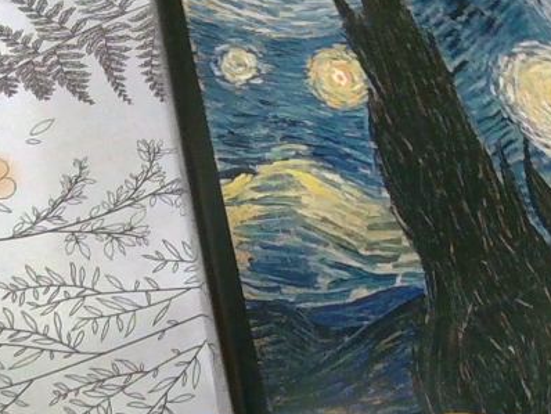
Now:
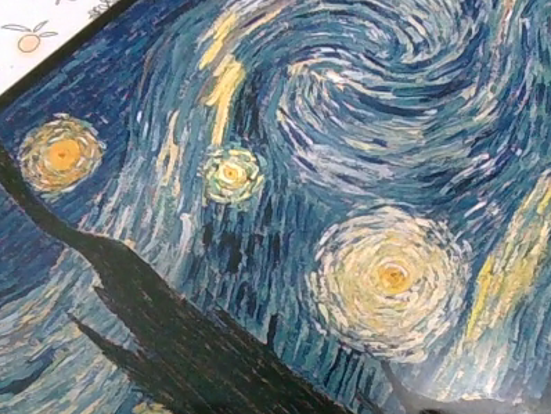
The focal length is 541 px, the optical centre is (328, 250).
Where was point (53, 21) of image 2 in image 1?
out of view
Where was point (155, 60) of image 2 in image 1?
out of view
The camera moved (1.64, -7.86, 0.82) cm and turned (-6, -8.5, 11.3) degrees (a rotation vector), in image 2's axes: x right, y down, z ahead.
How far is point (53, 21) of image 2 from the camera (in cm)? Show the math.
In image 1: out of view, so can't triangulate
Depth by eye ≈ 21.8 cm
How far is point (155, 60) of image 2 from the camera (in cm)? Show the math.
In image 1: out of view, so can't triangulate
Depth by eye ≈ 11.9 cm
